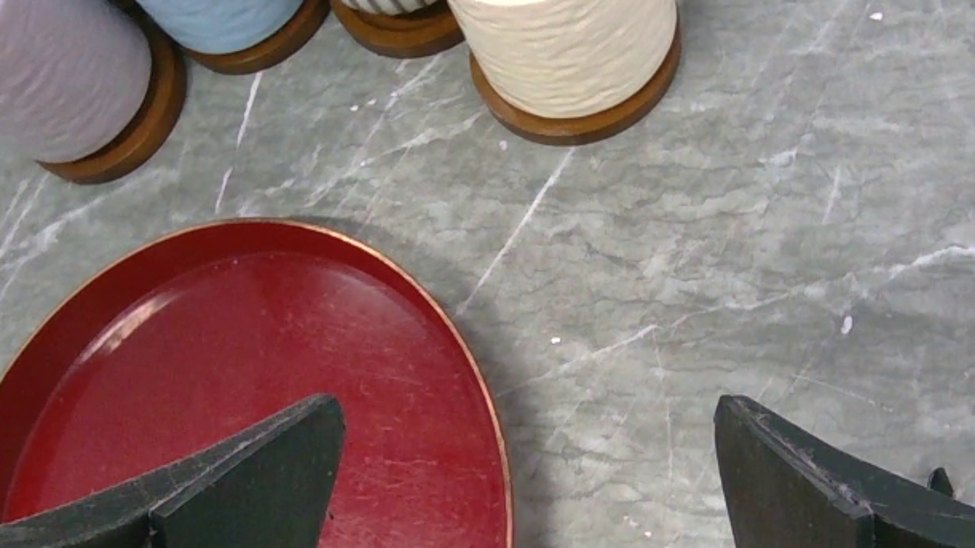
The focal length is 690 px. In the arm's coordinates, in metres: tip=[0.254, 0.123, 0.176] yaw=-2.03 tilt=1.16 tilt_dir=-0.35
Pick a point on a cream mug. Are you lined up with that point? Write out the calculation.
Cream mug: at (562, 5)
Going straight down, the gripper lands at: (633, 465)
Error right in the image ≈ -0.010 m
Error up in the image ≈ 0.168 m
Image right, in the arm's axes = (cos(yaw), sin(yaw)) = (cos(-2.03), sin(-2.03)) = (-0.443, -0.896)
Image up, in the arm's axes = (-sin(yaw), cos(yaw)) = (0.896, -0.443)
Move = error right * image right + error up * image up = -0.010 * (-0.443, -0.896) + 0.168 * (0.896, -0.443) = (0.155, -0.065) m
New position = tip + move = (0.254, 0.123) + (0.155, -0.065) = (0.409, 0.058) m
Distance to move = sqrt(0.155^2 + (-0.065)^2) = 0.168 m
Lined up (within 0.02 m)? 0.168 >= 0.02, so no
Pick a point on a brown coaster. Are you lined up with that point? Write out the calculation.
Brown coaster: at (603, 125)
Going straight down, the gripper lands at: (633, 465)
Error right in the image ≈ -0.007 m
Error up in the image ≈ 0.161 m
Image right, in the arm's axes = (cos(yaw), sin(yaw)) = (cos(-2.03), sin(-2.03)) = (-0.443, -0.896)
Image up, in the arm's axes = (-sin(yaw), cos(yaw)) = (0.896, -0.443)
Move = error right * image right + error up * image up = -0.007 * (-0.443, -0.896) + 0.161 * (0.896, -0.443) = (0.147, -0.065) m
New position = tip + move = (0.254, 0.123) + (0.147, -0.065) = (0.401, 0.058) m
Distance to move = sqrt(0.147^2 + (-0.065)^2) = 0.161 m
Lined up (within 0.02 m)? 0.161 >= 0.02, so no
